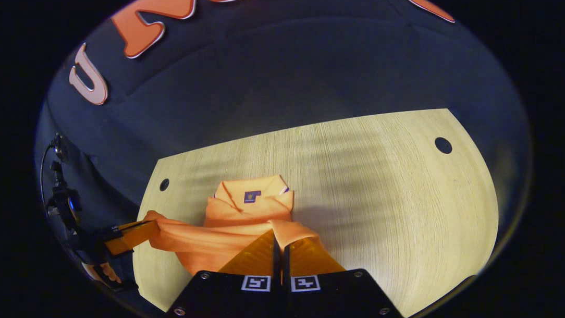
What depth would a depth sensor at the camera report for point (215, 81)?
0.273 m
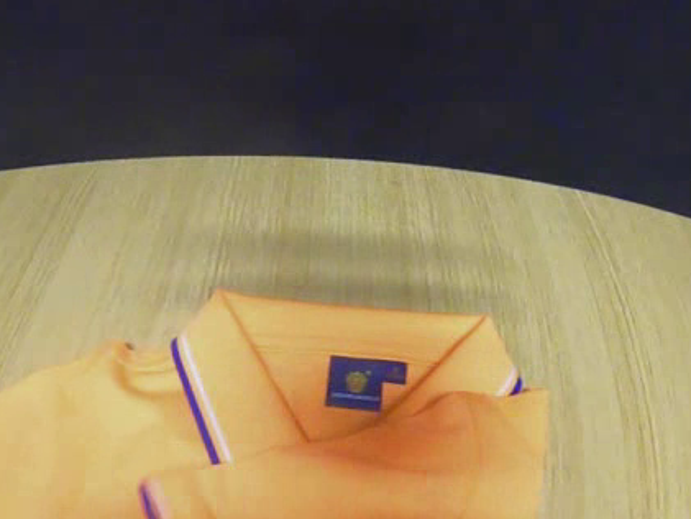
What depth would a depth sensor at the camera report for point (530, 394)?
0.258 m
